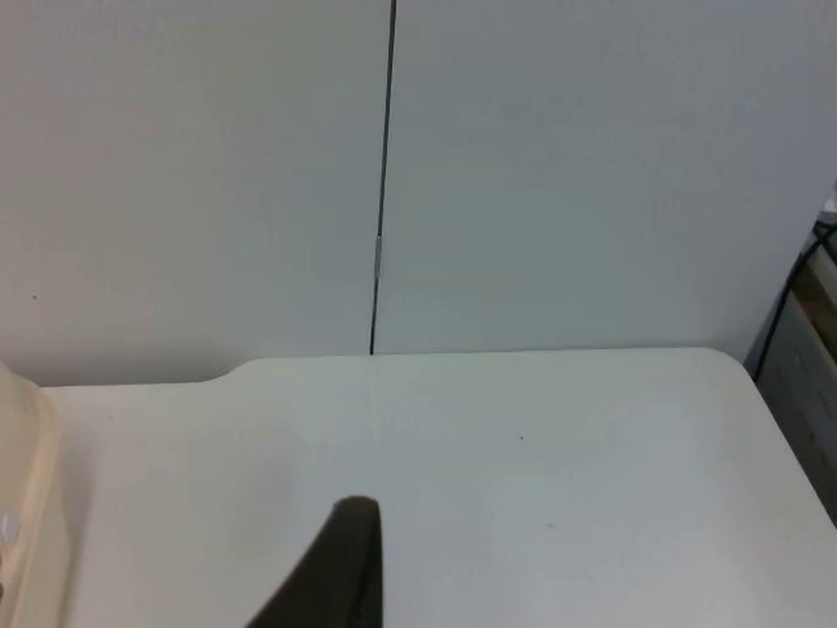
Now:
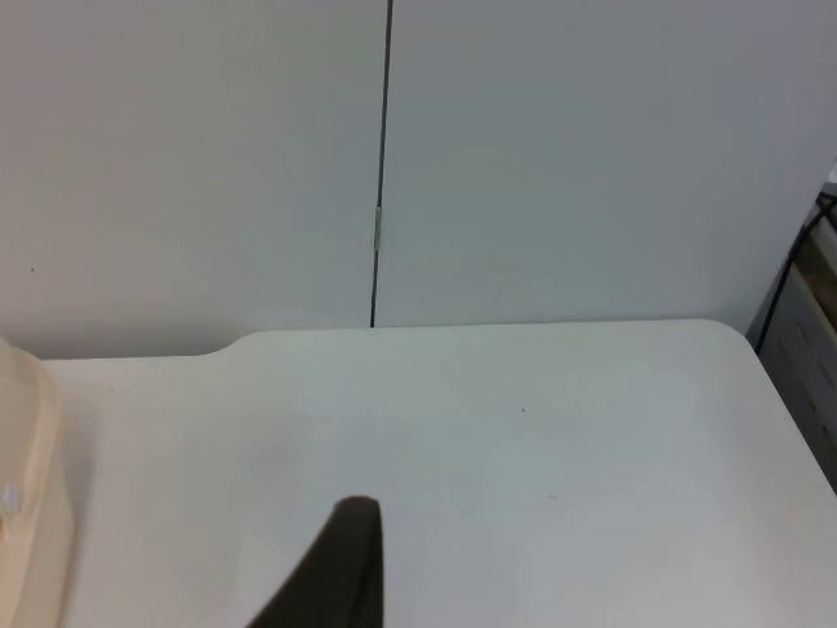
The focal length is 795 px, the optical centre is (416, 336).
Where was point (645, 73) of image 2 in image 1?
[641, 106]
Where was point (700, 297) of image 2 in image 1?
[698, 325]
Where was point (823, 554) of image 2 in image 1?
[822, 584]
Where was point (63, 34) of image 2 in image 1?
[69, 66]
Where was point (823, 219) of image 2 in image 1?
[820, 247]
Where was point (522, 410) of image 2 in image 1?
[520, 437]
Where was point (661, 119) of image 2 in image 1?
[657, 150]
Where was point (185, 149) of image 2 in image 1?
[187, 178]
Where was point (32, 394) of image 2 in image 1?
[31, 420]
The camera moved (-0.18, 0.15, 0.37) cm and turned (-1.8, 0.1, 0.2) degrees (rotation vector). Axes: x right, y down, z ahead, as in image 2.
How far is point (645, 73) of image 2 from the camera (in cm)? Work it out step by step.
Match in image 1: (641, 106)
Lens distortion: small
With the camera's turn undone = (641, 106) rotated by (1.8, -0.1, -0.2) degrees = (641, 78)
Disparity in y = 78 − 73 = 5 px, too small to triangulate
Depth ≈ 60.8 cm
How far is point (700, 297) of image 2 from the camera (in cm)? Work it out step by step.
Match in image 1: (698, 325)
Lens distortion: small
With the camera's turn undone = (698, 325) rotated by (1.8, -0.1, -0.2) degrees = (697, 299)
Disparity in x = 697 − 700 = -3 px, too small to triangulate
Depth ≈ 79.8 cm
